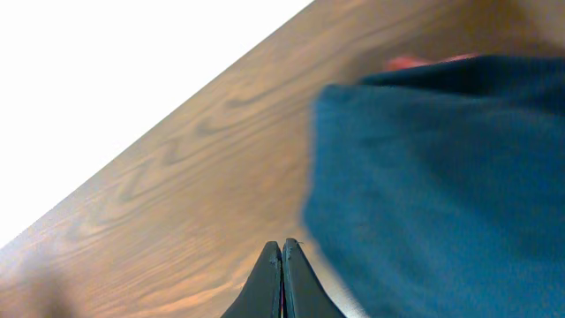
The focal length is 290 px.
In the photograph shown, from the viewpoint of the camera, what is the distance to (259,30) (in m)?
0.471

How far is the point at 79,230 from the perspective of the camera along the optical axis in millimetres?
640

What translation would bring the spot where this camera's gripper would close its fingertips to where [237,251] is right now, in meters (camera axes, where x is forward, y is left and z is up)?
(0.346, 0.064, -0.110)

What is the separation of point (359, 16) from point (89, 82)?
0.419m

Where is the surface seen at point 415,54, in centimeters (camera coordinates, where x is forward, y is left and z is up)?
(37.0, -17.6, 13.4)

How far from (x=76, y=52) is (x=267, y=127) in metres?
0.284

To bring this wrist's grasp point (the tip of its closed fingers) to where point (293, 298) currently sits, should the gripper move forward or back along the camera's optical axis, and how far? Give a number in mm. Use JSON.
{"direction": "back", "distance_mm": 33}

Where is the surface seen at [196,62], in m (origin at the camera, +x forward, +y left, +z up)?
(0.481, 0.140, 0.160)

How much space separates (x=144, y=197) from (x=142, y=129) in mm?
138

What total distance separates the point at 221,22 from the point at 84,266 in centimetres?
57.8

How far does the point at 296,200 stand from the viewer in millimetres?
412

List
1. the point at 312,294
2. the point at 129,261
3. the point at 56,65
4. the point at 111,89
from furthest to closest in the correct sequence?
1. the point at 129,261
2. the point at 111,89
3. the point at 56,65
4. the point at 312,294

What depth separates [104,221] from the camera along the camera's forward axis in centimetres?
60.4

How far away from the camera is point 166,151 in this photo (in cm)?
55.1

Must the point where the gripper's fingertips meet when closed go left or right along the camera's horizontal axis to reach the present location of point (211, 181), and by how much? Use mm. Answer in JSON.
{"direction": "left", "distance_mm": 116}

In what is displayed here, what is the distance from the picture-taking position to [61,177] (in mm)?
623

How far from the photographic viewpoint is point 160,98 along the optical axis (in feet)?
1.720

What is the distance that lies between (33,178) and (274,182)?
0.527 m

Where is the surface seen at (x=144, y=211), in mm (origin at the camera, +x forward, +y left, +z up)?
(552, 262, -104)

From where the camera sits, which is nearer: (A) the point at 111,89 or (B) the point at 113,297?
(A) the point at 111,89

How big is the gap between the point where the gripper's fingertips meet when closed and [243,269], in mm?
367

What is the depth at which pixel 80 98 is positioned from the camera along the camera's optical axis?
455 millimetres

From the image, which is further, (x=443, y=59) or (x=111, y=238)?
(x=111, y=238)

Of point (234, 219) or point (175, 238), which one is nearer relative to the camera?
point (234, 219)

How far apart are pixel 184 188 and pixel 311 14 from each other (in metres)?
0.364

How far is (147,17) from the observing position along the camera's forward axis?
38.2 cm

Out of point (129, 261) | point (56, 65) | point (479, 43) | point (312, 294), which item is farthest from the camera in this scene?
point (129, 261)
